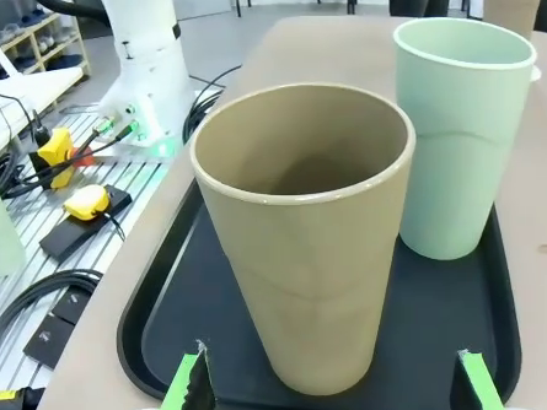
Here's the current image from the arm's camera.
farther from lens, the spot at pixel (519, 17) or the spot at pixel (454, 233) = spot at pixel (519, 17)
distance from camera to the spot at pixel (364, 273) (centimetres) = 17.0
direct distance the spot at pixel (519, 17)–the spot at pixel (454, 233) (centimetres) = 39.1
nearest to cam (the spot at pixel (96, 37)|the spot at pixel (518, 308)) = spot at pixel (518, 308)
